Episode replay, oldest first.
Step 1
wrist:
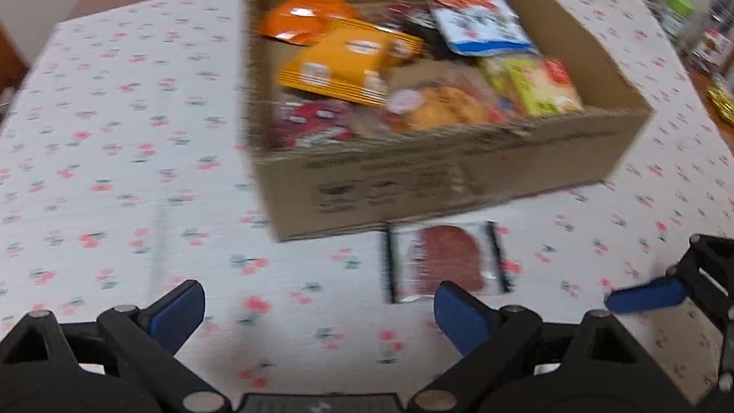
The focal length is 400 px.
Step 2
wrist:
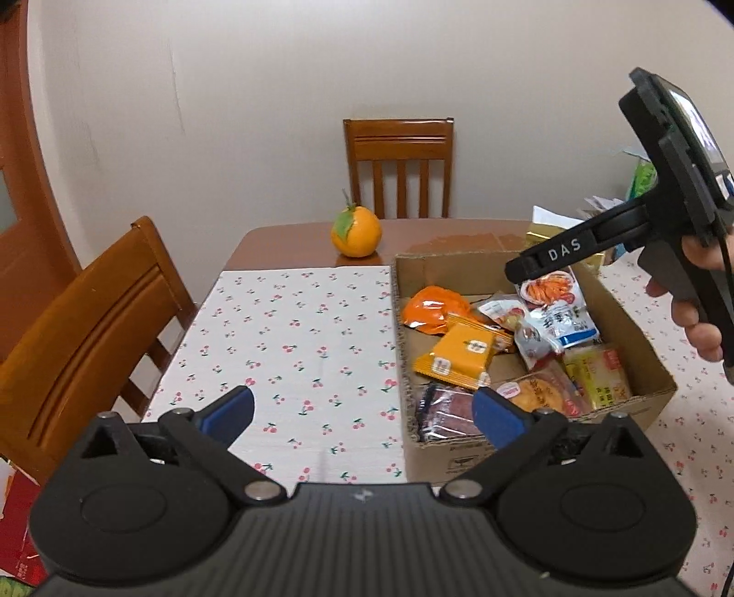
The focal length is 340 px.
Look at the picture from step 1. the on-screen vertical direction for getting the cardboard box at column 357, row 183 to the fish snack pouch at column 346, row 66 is up
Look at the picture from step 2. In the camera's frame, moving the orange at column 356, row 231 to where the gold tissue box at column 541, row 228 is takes 11.7in to the right, 0.4in up and 0.9in back.
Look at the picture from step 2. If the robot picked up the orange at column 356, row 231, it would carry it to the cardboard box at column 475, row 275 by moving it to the right in the frame.
